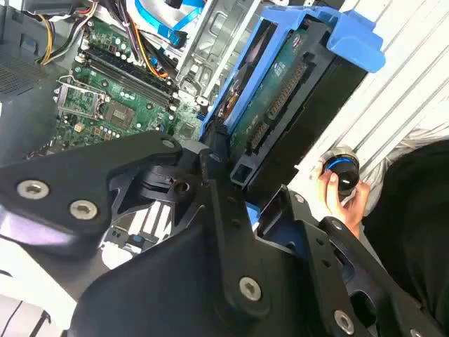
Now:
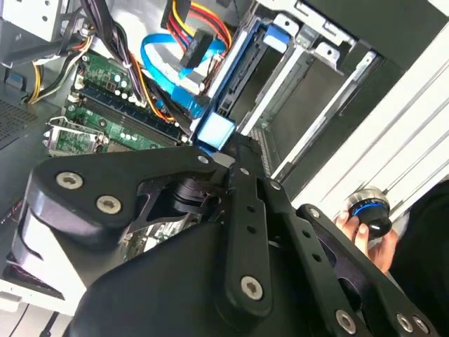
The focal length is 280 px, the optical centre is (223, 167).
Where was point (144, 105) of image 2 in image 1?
[140, 64]
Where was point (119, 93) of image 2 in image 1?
[119, 54]
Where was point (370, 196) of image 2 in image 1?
[341, 153]
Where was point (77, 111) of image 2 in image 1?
[82, 72]
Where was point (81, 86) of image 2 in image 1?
[87, 47]
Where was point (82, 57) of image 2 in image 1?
[87, 23]
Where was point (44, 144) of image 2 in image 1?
[54, 101]
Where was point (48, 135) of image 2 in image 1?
[57, 92]
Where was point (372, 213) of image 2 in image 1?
[343, 167]
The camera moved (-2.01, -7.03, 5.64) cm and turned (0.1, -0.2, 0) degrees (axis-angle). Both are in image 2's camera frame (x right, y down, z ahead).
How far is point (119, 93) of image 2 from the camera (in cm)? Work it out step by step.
In image 1: (119, 54)
Lens distortion: small
Corrected for the turn = (119, 54) rotated by (-0.1, 0.2, 0) degrees = (120, 55)
Parallax in y = 55 − 93 = -38 px
Pixels from centre = 55 − 167 = -112 px
Depth = (focal length × move down − pixels from centre × move ahead) / parallax = (280 × (-7.03) − (-112) × 5.64) / (-38) = (-1968.4 − (-631.68)) / (-38) = -1336.72 / (-38) = 35.2 cm
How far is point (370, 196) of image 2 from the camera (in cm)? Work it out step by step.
In image 1: (341, 153)
Lens distortion: small
Corrected for the turn = (341, 153) rotated by (-0.1, 0.2, 0) degrees = (342, 153)
Parallax in y = 153 − 196 = -43 px
Pixels from centre = 153 − 167 = -14 px
Depth = (focal length × move down − pixels from centre × move ahead) / parallax = (280 × (-7.03) − (-14) × 5.64) / (-43) = (-1968.4 − (-78.96)) / (-43) = -1889.44 / (-43) = 43.9 cm
